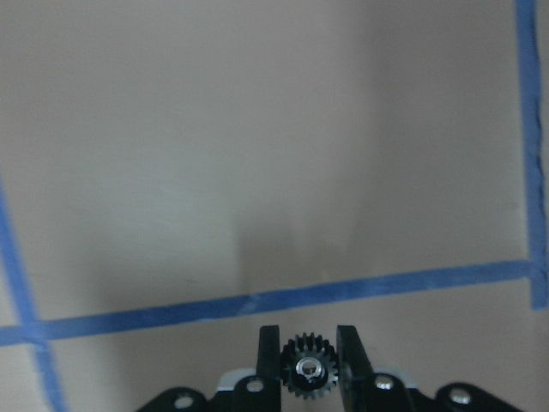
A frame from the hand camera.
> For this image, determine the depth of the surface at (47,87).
183 mm
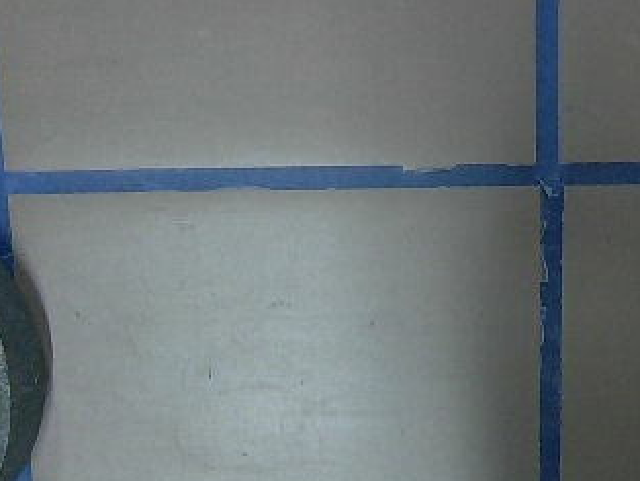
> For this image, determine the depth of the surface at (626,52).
390 mm
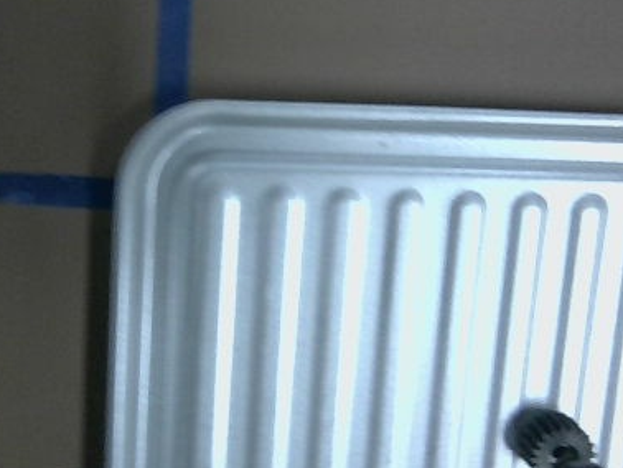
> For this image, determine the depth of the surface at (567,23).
244 mm
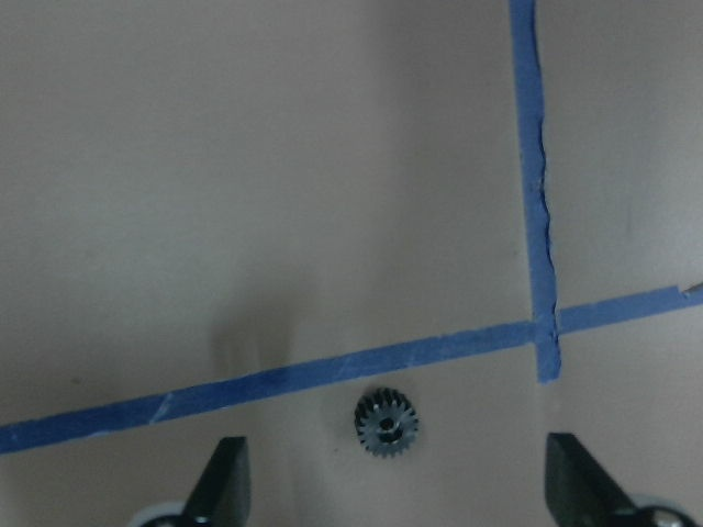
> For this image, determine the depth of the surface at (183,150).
160 mm
